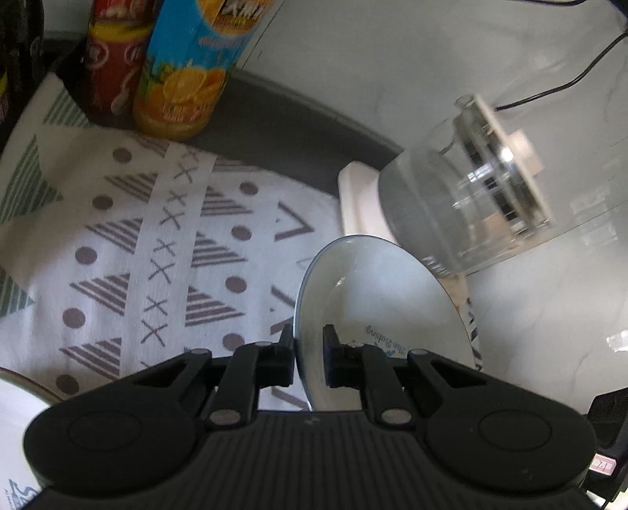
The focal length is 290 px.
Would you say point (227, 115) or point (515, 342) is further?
point (515, 342)

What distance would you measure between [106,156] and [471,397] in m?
0.291

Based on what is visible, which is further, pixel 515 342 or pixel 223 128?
pixel 515 342

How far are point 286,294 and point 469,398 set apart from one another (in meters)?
0.207

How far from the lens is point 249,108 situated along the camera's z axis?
0.940 ft

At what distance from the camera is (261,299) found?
0.798 ft

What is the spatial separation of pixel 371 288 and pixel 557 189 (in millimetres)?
630

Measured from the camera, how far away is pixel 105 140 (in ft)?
0.659

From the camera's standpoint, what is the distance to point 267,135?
304mm

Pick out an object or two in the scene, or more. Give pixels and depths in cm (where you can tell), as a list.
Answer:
- red-labelled bottle [112,59]: 15.7 cm
- patterned cloth [130,251]: 19.3 cm
- glass plate [376,306]

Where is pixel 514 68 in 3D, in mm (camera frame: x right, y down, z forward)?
(260, -248, 241)

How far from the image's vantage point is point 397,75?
284 mm

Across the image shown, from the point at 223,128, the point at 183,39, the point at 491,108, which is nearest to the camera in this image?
the point at 183,39

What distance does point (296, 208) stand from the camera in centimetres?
29.7

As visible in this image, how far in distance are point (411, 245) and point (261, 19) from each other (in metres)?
0.246

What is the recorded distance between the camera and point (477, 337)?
1.396 feet

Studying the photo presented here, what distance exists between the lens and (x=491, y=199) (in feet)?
0.702

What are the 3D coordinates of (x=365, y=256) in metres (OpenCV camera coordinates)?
(0.037, -0.004, 0.197)
